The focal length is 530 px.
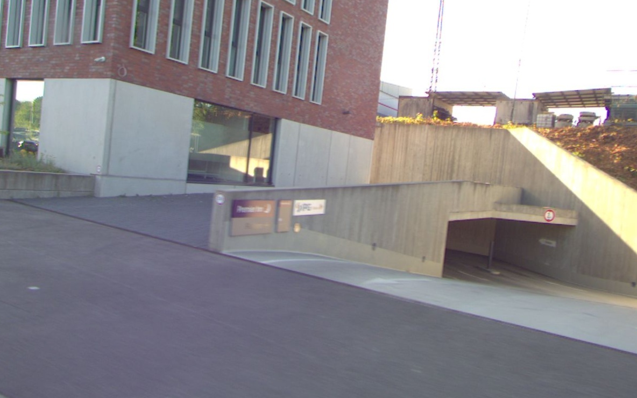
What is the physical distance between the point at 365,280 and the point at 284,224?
2719mm

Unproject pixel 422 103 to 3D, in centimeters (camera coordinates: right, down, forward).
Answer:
(854, -765, 4440)

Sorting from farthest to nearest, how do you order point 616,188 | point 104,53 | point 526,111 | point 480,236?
point 526,111 > point 480,236 > point 616,188 > point 104,53

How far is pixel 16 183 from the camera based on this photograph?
40.8 ft

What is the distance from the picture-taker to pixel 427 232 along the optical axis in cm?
1761

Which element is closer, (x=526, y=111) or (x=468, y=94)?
(x=526, y=111)

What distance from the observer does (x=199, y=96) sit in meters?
16.9

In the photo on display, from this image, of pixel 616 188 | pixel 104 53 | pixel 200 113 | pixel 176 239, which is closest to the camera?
pixel 176 239

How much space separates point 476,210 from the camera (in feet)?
73.8

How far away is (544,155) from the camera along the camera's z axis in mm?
28864

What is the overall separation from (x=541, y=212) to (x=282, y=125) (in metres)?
13.2

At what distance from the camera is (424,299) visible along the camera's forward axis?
7206 millimetres

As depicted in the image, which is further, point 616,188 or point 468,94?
point 468,94

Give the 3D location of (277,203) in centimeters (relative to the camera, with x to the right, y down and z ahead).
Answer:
(-79, 8, 1013)

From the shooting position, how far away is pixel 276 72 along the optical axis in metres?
20.3

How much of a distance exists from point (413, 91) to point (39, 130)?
145 feet

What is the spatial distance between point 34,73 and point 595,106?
137ft

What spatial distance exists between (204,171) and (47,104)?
6.03 m

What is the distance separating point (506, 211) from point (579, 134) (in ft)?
39.3

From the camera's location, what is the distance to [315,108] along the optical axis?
75.3 feet

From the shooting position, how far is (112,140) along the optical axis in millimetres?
14304

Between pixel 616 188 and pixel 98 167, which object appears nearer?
pixel 98 167

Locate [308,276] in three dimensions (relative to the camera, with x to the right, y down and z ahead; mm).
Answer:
(-155, 1090, 7819)
